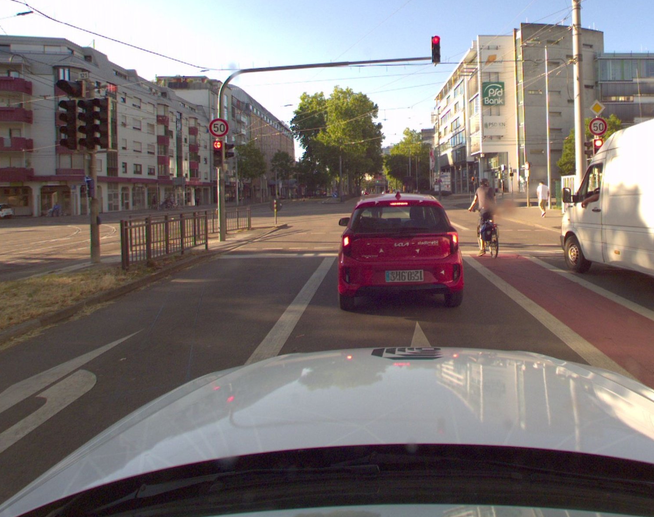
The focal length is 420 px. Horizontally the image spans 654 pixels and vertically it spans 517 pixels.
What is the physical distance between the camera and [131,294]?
23.8ft

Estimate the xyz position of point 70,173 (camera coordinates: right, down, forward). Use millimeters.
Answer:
(-24093, -8476, 45081)

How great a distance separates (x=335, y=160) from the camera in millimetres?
62807

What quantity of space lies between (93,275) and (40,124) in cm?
4517

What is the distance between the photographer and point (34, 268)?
1125 cm

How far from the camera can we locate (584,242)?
6.78 meters

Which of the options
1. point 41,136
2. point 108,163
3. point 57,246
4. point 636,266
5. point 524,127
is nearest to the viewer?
point 636,266

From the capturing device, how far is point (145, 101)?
57814 millimetres

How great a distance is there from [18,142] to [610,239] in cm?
5091

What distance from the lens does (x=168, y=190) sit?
65.7 metres

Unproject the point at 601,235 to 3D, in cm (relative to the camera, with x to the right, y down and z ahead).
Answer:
(441, -32, 618)

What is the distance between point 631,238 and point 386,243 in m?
3.55

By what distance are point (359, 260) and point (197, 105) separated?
8285cm

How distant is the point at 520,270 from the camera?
24.5ft

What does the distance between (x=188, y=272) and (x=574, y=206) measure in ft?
24.5

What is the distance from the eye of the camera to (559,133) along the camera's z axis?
55.4 m

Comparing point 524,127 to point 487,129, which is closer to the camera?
point 524,127

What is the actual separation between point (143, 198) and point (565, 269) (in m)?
58.8

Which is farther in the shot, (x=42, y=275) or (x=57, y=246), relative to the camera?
(x=57, y=246)

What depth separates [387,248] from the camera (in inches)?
205

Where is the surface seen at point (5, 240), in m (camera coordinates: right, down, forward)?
(-12.61, -0.95, 19.73)

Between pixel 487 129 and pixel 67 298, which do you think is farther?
pixel 487 129

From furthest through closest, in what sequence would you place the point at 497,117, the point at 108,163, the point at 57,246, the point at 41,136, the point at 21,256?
1. the point at 497,117
2. the point at 108,163
3. the point at 41,136
4. the point at 57,246
5. the point at 21,256
